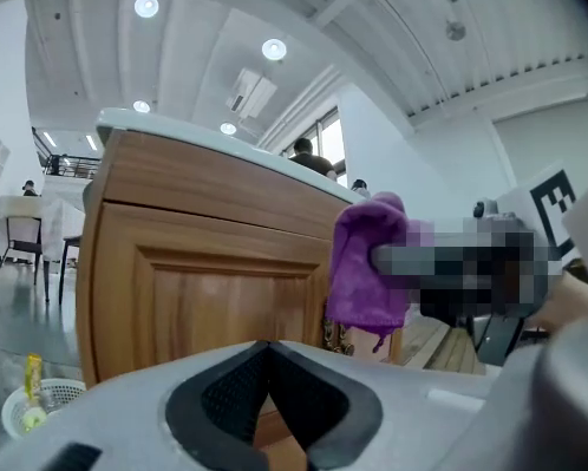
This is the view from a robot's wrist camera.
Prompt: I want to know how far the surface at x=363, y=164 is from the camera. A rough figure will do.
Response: 3027 millimetres.

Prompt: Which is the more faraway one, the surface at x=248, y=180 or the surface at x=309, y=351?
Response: The surface at x=248, y=180.

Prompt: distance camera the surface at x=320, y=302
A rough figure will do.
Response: 225 millimetres.

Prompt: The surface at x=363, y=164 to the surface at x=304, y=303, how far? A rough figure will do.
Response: 3336 millimetres.

